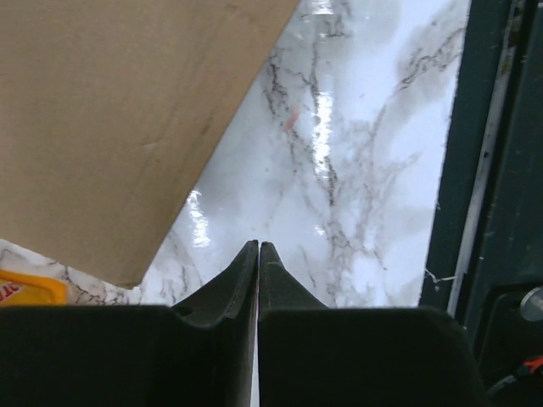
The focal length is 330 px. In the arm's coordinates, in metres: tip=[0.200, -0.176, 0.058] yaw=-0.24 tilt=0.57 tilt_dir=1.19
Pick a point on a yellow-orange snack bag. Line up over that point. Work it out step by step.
Yellow-orange snack bag: at (19, 288)
Spot straight below the gripper: (255, 215)
Offset right in the image ≈ -0.131 m
Offset up in the image ≈ -0.034 m
Image right, in the arm's axes = (cos(yaw), sin(yaw)) = (cos(-0.24), sin(-0.24)) = (0.971, -0.238)
Image up, in the arm's axes = (-sin(yaw), cos(yaw)) = (0.238, 0.971)
Move = offset right × image right + offset up × image up = -0.131 × (0.971, -0.238) + (-0.034) × (0.238, 0.971) = (-0.135, -0.002) m
Goal = tip + move = (0.200, -0.176) + (-0.135, -0.002) = (0.065, -0.178) m
Length of the move = √((-0.135)² + (-0.002)²) = 0.135 m
Lined up already (within 0.02 m)? 0.135 ≥ 0.02, so no
